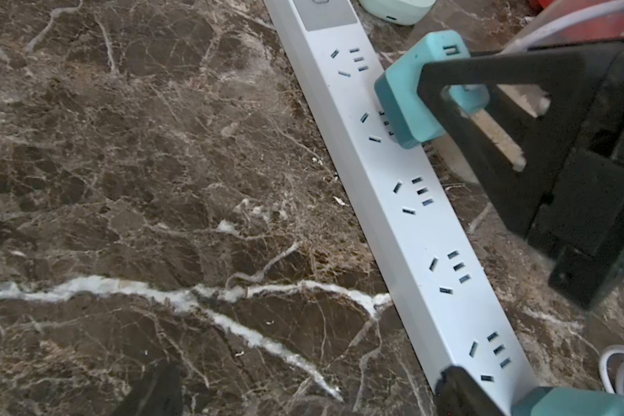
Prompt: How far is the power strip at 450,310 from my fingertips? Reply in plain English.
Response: Estimated at 13 centimetres.

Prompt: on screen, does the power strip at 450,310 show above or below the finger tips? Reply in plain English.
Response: The power strip at 450,310 appears above the finger tips in the image.

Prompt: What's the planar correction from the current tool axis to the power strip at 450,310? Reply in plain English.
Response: You'd move 7 centimetres to the right and 7 centimetres down.

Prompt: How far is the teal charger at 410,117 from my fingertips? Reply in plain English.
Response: Estimated at 14 centimetres.

